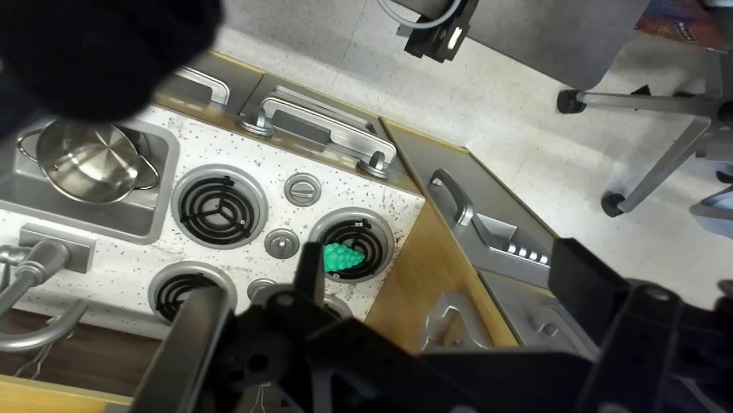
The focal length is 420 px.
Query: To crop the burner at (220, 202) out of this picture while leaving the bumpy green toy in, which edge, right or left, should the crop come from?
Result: left
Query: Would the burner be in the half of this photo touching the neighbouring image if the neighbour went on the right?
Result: no
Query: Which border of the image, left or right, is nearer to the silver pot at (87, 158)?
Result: left
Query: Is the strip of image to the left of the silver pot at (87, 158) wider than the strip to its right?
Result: no
